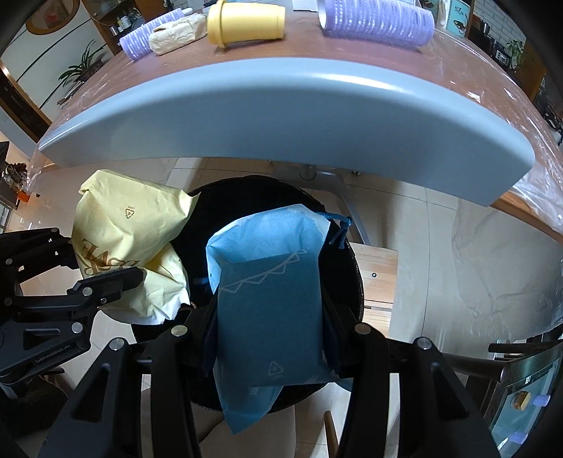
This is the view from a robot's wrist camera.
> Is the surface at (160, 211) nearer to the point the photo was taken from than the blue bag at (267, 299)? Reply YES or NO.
NO.
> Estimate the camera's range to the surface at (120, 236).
12.2 centimeters.
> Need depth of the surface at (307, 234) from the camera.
12.3 centimeters.
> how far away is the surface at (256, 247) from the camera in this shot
12.7 centimeters.
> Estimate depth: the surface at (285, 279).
9.5 centimeters.
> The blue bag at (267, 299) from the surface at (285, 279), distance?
1.3 centimeters.
